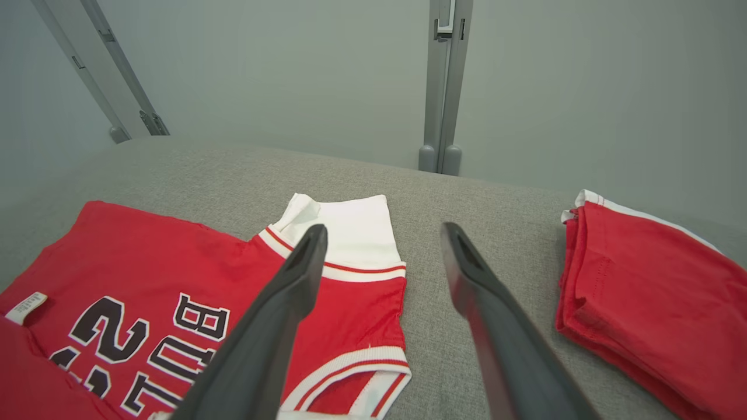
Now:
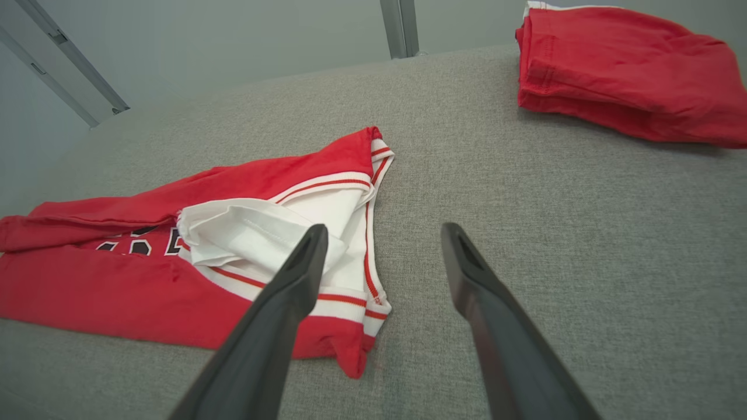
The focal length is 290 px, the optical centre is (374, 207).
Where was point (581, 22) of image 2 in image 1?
[639, 239]
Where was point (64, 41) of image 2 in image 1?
[112, 40]
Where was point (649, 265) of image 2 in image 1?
out of view
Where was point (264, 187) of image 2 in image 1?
hidden
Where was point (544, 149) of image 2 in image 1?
hidden
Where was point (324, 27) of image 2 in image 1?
[365, 101]
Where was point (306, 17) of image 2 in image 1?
[350, 88]
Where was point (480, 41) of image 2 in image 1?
[514, 153]
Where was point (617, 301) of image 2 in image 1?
out of view
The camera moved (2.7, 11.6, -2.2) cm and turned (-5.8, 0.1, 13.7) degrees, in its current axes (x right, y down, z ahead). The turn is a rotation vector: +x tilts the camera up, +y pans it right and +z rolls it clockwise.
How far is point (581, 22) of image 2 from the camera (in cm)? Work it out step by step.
In image 1: (639, 239)
Lens distortion: too large to triangulate
Estimated depth ≈ 24.9 cm
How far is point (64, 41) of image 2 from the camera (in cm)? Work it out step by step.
In image 1: (112, 40)
Lens distortion: too large to triangulate
Estimated depth ≈ 79.1 cm
